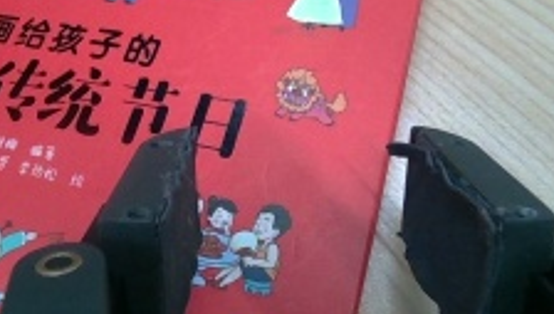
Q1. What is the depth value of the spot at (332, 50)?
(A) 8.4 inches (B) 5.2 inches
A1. B

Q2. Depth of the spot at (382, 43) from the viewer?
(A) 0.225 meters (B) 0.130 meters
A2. B

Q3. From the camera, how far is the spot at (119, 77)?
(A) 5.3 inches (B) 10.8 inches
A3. A

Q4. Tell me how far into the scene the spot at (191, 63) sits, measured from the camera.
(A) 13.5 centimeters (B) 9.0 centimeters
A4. A

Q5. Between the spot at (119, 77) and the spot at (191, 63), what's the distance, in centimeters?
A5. 1.9 centimeters

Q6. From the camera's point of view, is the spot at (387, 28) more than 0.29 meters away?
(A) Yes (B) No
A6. B

